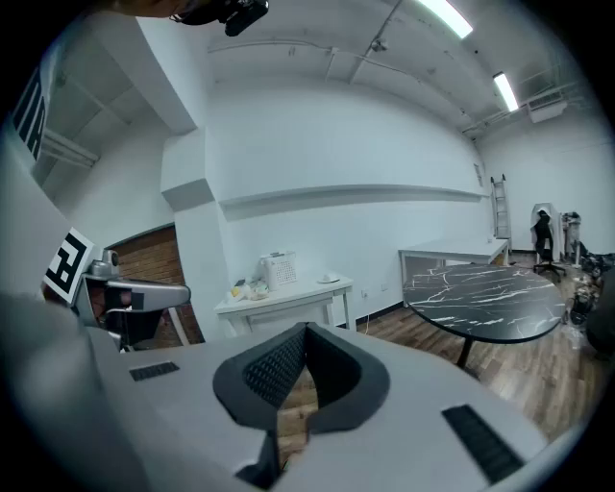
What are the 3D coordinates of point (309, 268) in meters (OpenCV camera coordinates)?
(0.012, 0.185, 1.359)

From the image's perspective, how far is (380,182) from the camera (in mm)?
1321

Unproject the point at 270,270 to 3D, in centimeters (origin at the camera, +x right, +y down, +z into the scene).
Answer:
(-23.2, 13.1, 86.2)

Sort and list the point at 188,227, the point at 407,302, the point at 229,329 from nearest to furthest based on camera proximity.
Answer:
the point at 407,302 < the point at 229,329 < the point at 188,227

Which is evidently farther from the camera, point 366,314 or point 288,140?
point 366,314

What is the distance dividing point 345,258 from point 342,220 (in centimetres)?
38.7

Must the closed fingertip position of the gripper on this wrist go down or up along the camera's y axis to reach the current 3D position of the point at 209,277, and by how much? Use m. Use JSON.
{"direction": "down", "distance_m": 0.170}

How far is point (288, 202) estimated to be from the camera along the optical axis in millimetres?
1303

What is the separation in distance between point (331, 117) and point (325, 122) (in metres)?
0.11

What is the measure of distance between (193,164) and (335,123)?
137.9 centimetres

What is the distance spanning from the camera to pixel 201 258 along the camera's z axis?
996 millimetres

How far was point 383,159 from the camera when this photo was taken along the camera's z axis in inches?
52.56

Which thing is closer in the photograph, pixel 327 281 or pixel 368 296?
pixel 327 281

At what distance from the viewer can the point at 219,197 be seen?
1.02 metres

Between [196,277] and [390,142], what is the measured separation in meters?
2.42

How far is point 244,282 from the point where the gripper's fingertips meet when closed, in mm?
1158

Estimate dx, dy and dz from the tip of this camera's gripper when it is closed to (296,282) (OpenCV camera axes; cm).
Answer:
(-7.8, 17.7, 88.9)

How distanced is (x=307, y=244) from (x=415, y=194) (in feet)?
5.36

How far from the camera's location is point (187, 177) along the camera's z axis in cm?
82.1

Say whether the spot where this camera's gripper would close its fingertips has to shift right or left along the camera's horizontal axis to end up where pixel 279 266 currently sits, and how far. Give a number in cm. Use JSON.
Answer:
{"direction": "left", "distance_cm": 19.2}

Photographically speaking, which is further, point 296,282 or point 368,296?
point 368,296

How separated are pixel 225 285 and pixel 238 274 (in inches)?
7.93

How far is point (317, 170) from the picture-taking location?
1.19 metres

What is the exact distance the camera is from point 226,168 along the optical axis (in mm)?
1022

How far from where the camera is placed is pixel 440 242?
56.45 inches

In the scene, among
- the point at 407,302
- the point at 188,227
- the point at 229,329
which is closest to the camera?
the point at 407,302

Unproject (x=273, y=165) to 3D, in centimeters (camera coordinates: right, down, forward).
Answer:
(-29.6, -70.0, 110.5)
